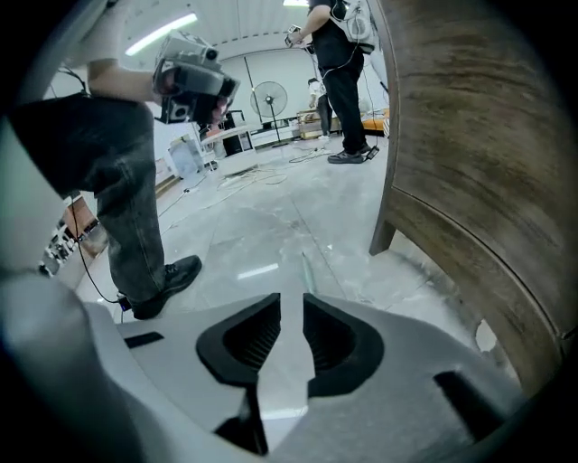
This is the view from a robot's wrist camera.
### Does the spot at pixel (223, 300) sit beyond the 60 cm mark from the camera?
[A] No [B] Yes
[A] No

### Find the depth of the spot at pixel (250, 115).
[A] 477 cm [B] 308 cm
[B] 308 cm

### I'm trying to tell which is farther from the camera, the spot at pixel (327, 196) or the spot at pixel (319, 127).
[A] the spot at pixel (327, 196) [B] the spot at pixel (319, 127)
[B] the spot at pixel (319, 127)

### What's the distance from my viewpoint to the spot at pixel (183, 210)?
[A] 47 cm [B] 385 cm [C] 94 cm [D] 191 cm
[C] 94 cm

### is the spot at pixel (241, 226) more distant from the lens than the spot at pixel (301, 115)
[A] No [B] Yes
[A] No

